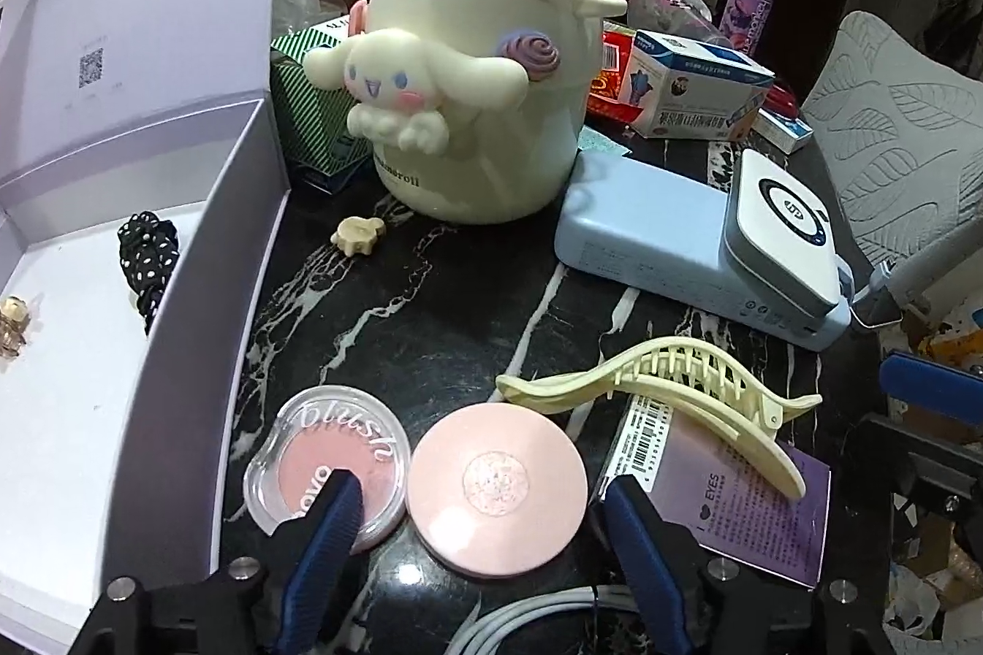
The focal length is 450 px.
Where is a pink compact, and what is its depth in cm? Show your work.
Location: (498, 488)
Edges: (408, 490), (587, 490)
Apparent span = 587 − 408 = 179 px
Actual span ≈ 4.9 cm
Distance from the camera = focal length × actual span ÷ apparent span = 450 × 4.9 ÷ 179 = 12.3 cm
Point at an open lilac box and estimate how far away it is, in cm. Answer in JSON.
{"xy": [240, 277], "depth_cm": 15.7}
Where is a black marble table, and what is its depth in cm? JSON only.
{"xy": [452, 320], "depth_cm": 17.4}
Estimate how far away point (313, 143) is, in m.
0.189
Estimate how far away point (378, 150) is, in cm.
17.2
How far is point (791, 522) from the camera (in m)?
0.119
